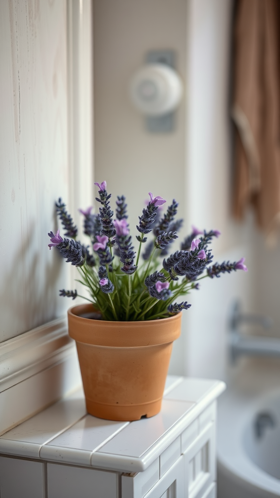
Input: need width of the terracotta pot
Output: about 137 mm
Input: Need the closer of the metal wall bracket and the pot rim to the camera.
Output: the pot rim
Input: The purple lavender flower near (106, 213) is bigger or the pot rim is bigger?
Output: the pot rim
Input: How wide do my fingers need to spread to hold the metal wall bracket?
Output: about 55 mm
